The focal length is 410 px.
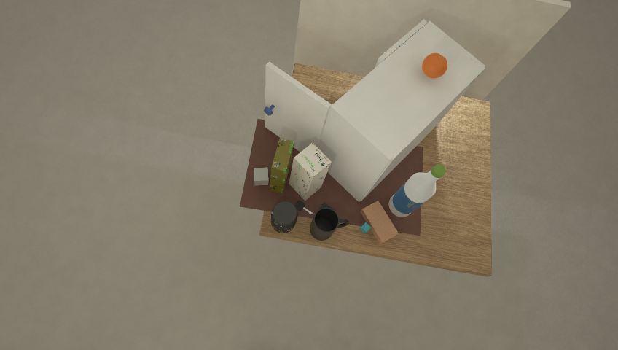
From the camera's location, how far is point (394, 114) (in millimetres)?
1001

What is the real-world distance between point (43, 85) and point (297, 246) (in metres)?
1.68

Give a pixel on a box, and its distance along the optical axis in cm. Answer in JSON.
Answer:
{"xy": [379, 222], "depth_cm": 121.7}

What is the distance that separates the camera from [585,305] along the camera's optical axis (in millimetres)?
2180

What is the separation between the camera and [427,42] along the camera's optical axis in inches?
42.97

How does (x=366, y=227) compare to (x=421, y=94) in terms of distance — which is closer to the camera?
(x=421, y=94)

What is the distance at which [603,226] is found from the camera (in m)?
2.36

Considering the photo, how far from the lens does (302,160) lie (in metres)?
1.07

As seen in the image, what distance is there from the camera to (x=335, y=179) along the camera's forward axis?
128.1 centimetres

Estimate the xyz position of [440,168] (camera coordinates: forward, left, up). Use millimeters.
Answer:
(997, -319, 15)

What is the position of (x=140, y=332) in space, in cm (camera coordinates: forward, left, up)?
(190.7, 78.3, -72.9)

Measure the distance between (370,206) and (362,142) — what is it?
0.30 metres

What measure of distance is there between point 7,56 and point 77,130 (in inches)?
25.18

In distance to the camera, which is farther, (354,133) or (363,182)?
(363,182)

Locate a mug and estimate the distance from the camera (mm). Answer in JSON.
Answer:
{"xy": [326, 224], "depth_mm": 1224}

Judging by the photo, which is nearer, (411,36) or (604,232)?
(411,36)

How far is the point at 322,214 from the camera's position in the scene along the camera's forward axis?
47.13 inches

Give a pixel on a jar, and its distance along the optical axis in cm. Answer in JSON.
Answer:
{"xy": [283, 216], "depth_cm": 112.3}

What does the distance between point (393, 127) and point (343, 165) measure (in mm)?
225

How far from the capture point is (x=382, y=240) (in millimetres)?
1199
